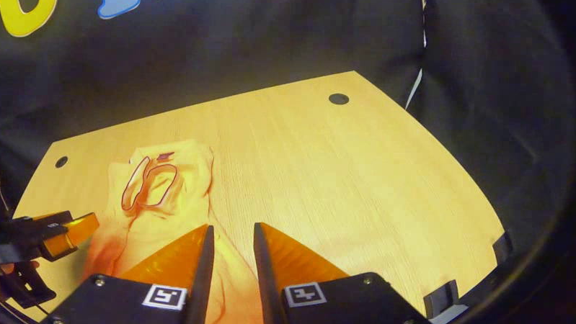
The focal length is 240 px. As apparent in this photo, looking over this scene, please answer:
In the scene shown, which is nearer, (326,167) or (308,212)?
(308,212)

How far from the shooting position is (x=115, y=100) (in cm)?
51.3

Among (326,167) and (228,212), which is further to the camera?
(326,167)

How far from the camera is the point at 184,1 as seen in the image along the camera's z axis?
386mm

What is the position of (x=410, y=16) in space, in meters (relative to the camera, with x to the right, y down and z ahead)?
(0.462, -0.511, 0.559)

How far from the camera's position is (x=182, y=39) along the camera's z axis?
46.2 centimetres

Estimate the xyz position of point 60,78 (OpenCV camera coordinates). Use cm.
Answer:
(-64.3, -25.2, 37.7)

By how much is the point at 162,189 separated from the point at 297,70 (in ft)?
1.733

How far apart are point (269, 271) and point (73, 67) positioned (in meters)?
0.722

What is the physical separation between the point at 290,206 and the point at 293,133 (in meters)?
0.202

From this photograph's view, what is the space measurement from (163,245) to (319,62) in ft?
2.182

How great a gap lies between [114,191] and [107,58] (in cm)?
40.8

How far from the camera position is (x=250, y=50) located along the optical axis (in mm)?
553

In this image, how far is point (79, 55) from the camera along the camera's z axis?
363 millimetres

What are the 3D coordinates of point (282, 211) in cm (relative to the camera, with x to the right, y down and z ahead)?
(-0.6, 8.8, 35.8)

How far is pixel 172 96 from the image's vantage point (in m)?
0.577

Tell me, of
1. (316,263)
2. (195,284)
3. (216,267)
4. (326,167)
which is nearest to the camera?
(195,284)

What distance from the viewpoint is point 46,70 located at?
332 millimetres

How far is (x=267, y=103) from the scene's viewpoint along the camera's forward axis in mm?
594

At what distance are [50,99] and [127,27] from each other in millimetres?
384

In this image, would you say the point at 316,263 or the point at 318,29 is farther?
the point at 318,29

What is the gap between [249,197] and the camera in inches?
14.91

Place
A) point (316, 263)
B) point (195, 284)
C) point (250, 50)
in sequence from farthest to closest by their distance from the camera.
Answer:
point (250, 50)
point (316, 263)
point (195, 284)
